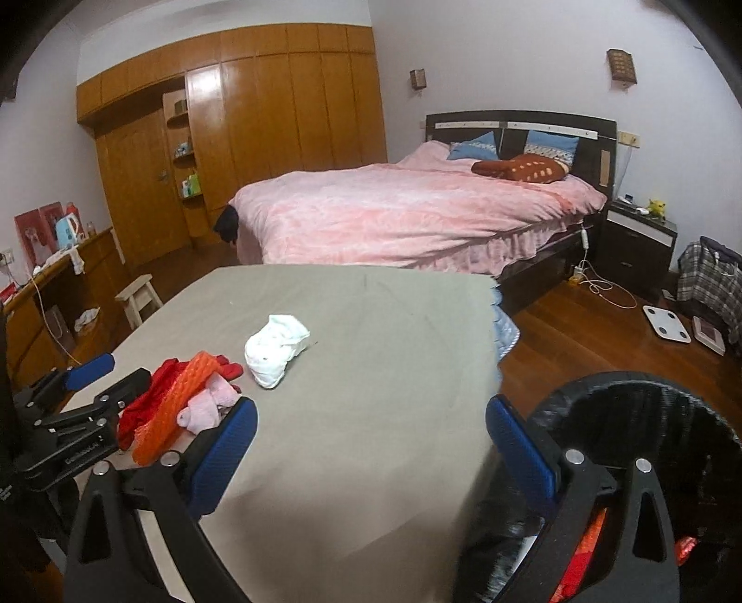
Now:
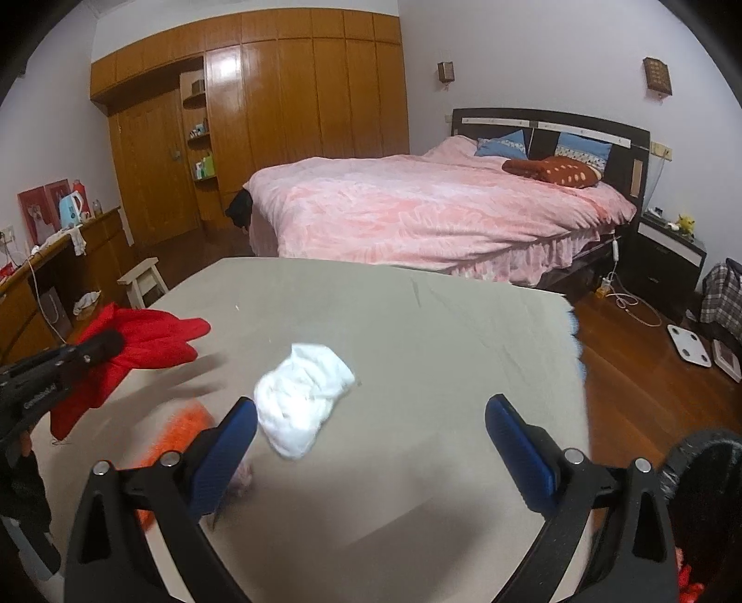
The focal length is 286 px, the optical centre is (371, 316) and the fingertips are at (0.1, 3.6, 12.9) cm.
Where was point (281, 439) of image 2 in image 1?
[261, 373]
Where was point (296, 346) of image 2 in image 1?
[272, 316]
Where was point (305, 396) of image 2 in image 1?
[277, 345]
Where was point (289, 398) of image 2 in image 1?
[267, 347]
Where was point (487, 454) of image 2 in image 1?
[404, 382]
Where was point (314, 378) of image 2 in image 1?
[283, 334]
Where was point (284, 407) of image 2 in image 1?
[264, 354]
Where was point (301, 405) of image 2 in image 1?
[274, 351]
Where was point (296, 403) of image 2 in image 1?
[271, 350]
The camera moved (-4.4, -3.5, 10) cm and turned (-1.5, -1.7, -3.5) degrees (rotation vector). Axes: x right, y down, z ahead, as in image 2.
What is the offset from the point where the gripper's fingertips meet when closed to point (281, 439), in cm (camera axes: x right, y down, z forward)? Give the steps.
In image 1: (261, 373)
Lens distortion: too large to triangulate
Depth by eye ≈ 16.1 cm
Right of the camera ≈ -5.7 cm
Down from the camera ≈ 7.8 cm
Offset = (right, down, depth) - fingertips = (-5.7, 7.8, 16.1) - (0.1, 3.6, 12.9) = (-5.8, 4.2, 3.2) cm
Between the fingers? no
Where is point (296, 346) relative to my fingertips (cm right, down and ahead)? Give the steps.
In image 1: (272, 316)
Lens distortion: small
Corrected for the turn = (272, 316) rotated by (1.5, 1.7, 3.5) degrees = (282, 303)
Shift in y = 303 - 346 = -43 px
Pixels from centre = 303 - 316 = -13 px
Depth = (focal length * move down - pixels from centre * move ahead) / shift = (286 * (-3.5) - (-13) * 10) / (-43) = (-1001 - (-130)) / (-43) = -871 / (-43) = 20.3 cm
Right of the camera ≈ -5.5 cm
Down from the camera ≈ 2.2 cm
Offset = (right, down, depth) - fingertips = (-5.5, 2.2, 20.3) - (0.1, 3.6, 12.9) = (-5.6, -1.4, 7.4) cm
Between the fingers? no
